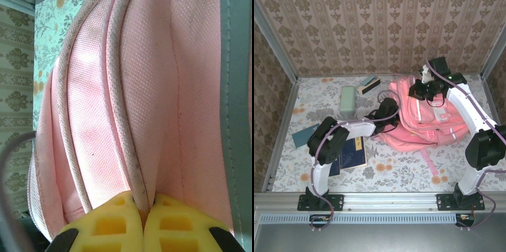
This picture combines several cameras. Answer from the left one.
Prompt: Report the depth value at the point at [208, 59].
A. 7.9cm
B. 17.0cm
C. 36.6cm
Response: A

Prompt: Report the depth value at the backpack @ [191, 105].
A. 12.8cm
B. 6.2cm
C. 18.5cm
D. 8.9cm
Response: D

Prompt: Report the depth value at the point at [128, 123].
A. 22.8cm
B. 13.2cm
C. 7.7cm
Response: C

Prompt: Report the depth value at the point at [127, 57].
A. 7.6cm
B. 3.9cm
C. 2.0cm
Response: A

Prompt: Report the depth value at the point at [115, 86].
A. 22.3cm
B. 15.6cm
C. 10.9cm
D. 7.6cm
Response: D

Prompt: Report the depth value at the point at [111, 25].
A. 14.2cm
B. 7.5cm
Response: B

